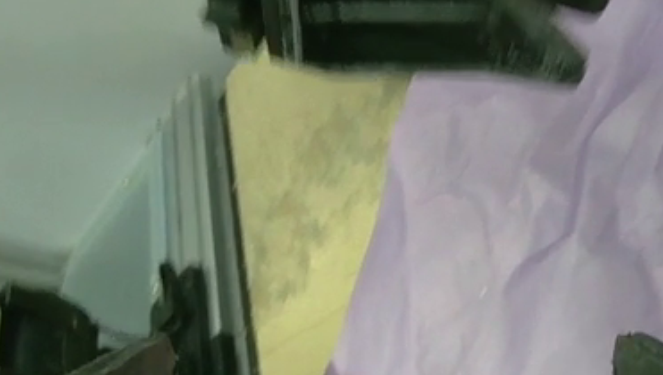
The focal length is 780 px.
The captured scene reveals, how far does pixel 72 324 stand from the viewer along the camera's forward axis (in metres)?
0.495

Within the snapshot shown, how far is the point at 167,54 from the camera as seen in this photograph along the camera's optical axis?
0.690 metres

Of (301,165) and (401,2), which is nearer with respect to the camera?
(401,2)

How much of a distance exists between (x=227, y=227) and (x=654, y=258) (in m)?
0.384

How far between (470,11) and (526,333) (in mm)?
151

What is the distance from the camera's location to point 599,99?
315 millimetres

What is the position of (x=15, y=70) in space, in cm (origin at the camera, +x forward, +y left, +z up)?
(67.3, 26.3, 9.9)

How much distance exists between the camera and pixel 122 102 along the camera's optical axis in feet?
2.364

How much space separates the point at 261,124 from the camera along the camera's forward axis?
23.39 inches

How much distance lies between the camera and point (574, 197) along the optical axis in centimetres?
30.6

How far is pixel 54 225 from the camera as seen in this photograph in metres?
0.828

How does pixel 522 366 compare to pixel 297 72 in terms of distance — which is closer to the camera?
pixel 522 366

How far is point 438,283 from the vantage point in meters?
0.319

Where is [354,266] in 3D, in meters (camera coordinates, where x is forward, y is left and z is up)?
(0.447, -0.014, -0.045)

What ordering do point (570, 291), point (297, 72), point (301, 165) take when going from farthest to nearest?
1. point (297, 72)
2. point (301, 165)
3. point (570, 291)

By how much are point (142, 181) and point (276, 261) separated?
0.276 metres

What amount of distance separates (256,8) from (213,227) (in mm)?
416

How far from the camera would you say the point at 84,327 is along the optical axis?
50.3cm

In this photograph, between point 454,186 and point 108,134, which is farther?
point 108,134

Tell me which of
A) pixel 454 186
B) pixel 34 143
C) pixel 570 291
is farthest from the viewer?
pixel 34 143

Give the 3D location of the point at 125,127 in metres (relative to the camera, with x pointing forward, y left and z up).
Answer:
(0.744, 0.190, 0.056)

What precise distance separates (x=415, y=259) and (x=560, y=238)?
60mm
